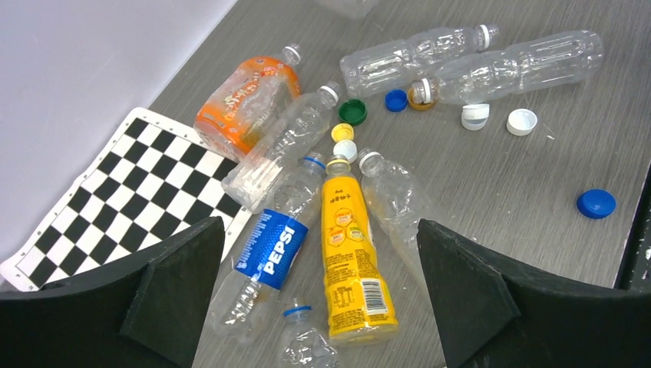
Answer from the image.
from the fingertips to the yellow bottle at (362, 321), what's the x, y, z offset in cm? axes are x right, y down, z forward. 3.6, 10.2, 14.0
